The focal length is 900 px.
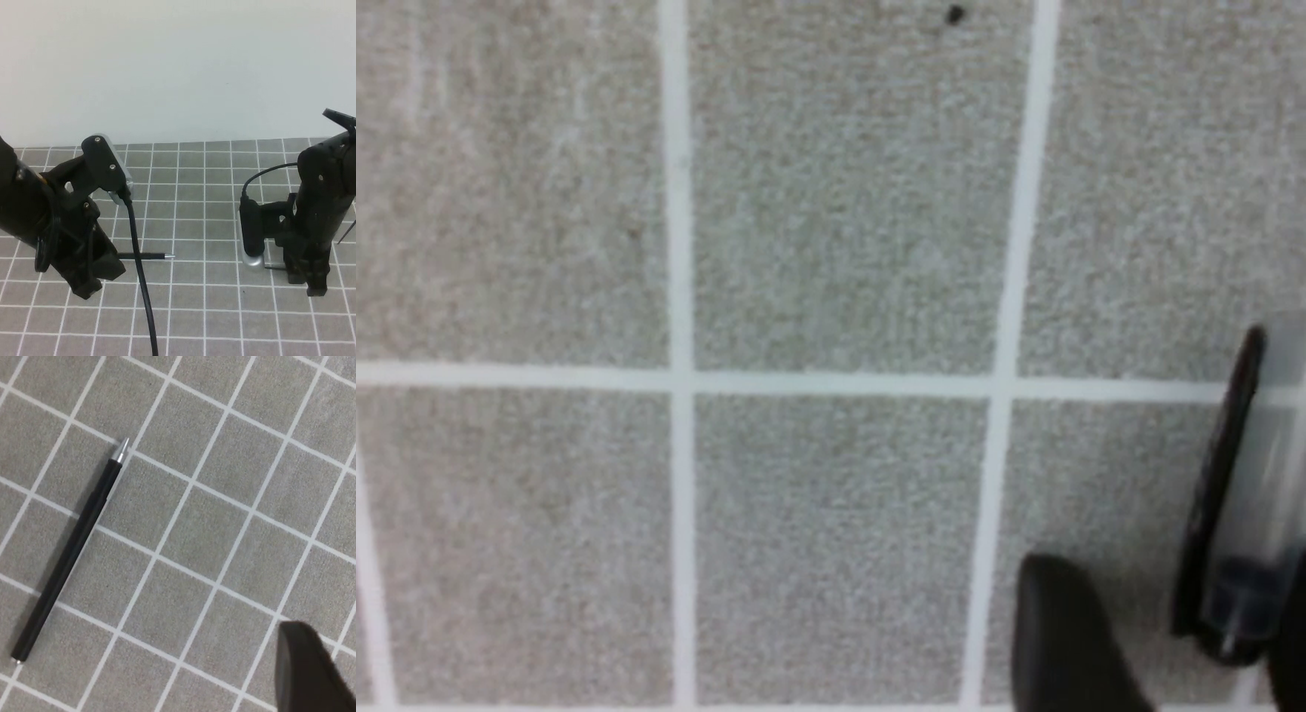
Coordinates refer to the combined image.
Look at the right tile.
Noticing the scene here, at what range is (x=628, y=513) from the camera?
0.111m

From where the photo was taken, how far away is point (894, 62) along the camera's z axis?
9.6 centimetres

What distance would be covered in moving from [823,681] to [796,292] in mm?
54

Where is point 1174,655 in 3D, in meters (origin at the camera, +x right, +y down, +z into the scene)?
(0.048, 0.039, 0.125)

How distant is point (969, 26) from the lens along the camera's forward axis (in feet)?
0.312

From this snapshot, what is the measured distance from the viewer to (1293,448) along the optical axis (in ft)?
0.380

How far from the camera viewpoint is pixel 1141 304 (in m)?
0.108

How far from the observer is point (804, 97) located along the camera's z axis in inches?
3.78

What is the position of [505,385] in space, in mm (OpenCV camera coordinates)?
(-37, 1, 104)

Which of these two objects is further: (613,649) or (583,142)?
(613,649)

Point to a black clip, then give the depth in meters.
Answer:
(1213, 495), 0.115 meters

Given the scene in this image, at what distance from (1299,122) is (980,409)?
0.158ft

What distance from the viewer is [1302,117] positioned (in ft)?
0.334

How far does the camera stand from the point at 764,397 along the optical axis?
10.7 cm

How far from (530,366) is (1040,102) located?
64 mm
